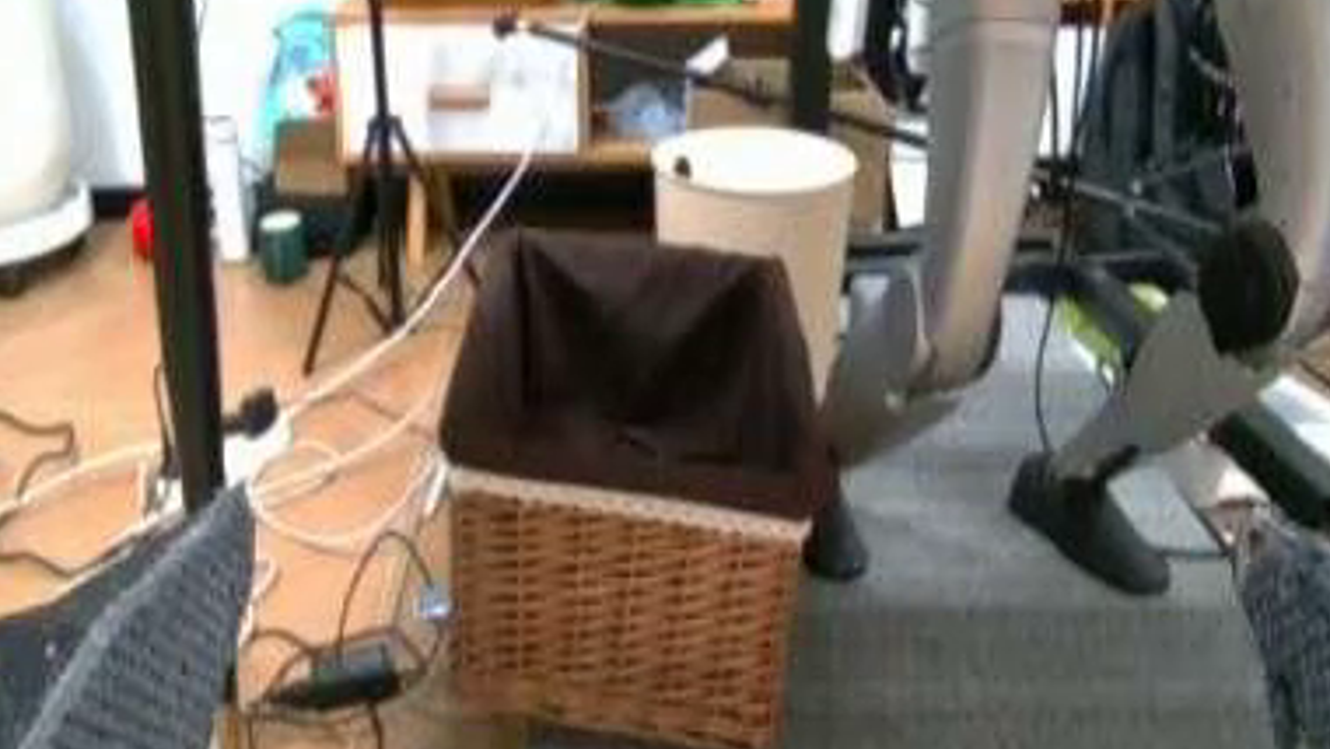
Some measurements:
distance from camera to the wicker basket at (624,614) in cm?
=> 96.5 centimetres
Report the longest visible dimension of the wicker basket at (624,614). Report lengths in cm.
=> 28.3 centimetres
